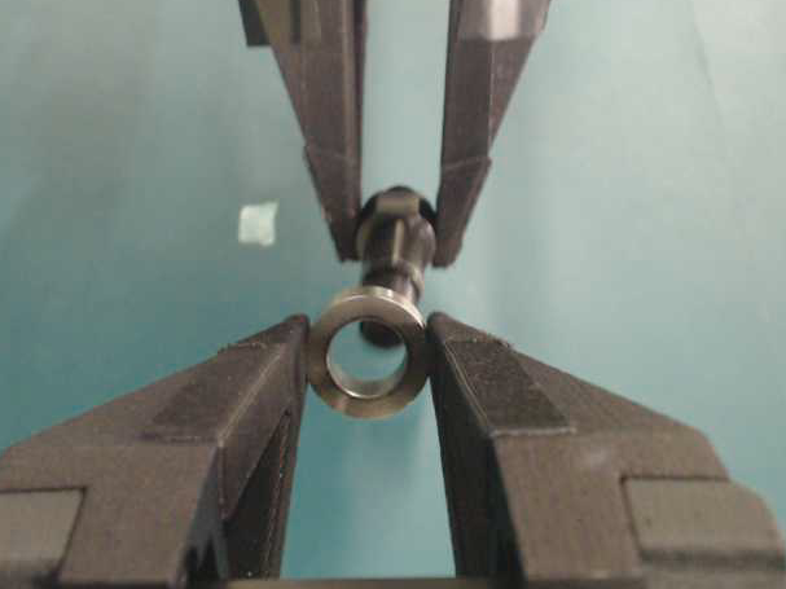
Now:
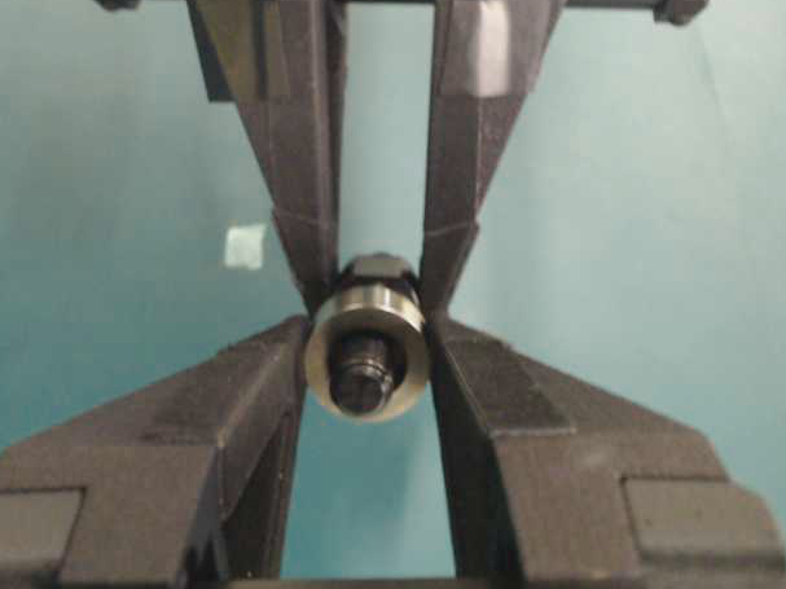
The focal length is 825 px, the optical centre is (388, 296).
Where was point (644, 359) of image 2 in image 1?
[641, 333]
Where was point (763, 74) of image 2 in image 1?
[757, 65]
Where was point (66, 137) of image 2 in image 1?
[86, 121]
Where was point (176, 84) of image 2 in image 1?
[191, 72]
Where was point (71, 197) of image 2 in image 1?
[91, 177]
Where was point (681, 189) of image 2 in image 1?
[678, 173]
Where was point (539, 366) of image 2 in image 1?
on the gripper
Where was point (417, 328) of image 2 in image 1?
moved
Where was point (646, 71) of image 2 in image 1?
[644, 61]
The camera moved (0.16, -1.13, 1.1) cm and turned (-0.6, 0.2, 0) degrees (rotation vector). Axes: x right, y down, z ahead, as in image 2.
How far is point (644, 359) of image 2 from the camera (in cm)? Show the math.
Match in image 1: (641, 333)
Lens distortion: small
With the camera's turn undone = (641, 333) rotated by (0.6, -0.2, 0) degrees = (638, 324)
Parallax in y = 324 − 359 = -35 px
Pixels from centre = 324 − 296 = 28 px
Depth = (focal length × move down − pixels from centre × move ahead) ÷ parallax = (825 × (-1.13) − 28 × 1.1) ÷ (-35) = (-932.25 − 30.8) ÷ (-35) = -963.05 ÷ (-35) = 27.5 cm
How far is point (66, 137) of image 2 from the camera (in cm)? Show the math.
Match in image 1: (86, 121)
Lens distortion: small
With the camera's turn undone = (86, 121) rotated by (0.6, -0.2, 0) degrees = (82, 112)
Parallax in y = 112 − 137 = -25 px
Pixels from centre = 112 − 296 = -184 px
Depth = (focal length × move down − pixels from centre × move ahead) ÷ parallax = (825 × (-1.13) − (-184) × 1.1) ÷ (-25) = (-932.25 − (-202.4)) ÷ (-25) = -729.85 ÷ (-25) = 29.2 cm
